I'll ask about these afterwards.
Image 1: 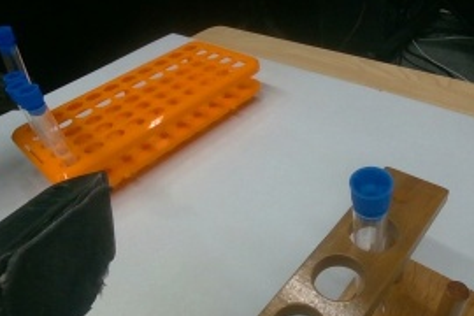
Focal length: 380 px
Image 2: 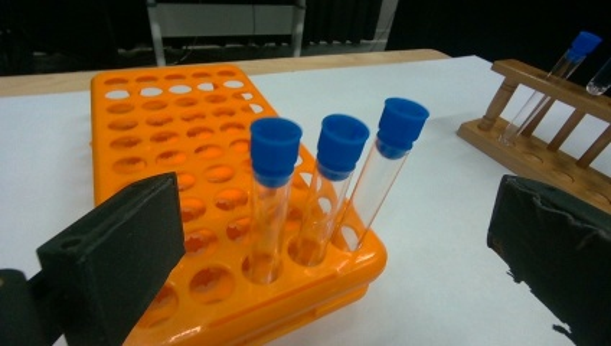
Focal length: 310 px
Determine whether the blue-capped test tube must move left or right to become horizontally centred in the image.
Left
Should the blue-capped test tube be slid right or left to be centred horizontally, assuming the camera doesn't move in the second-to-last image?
Left
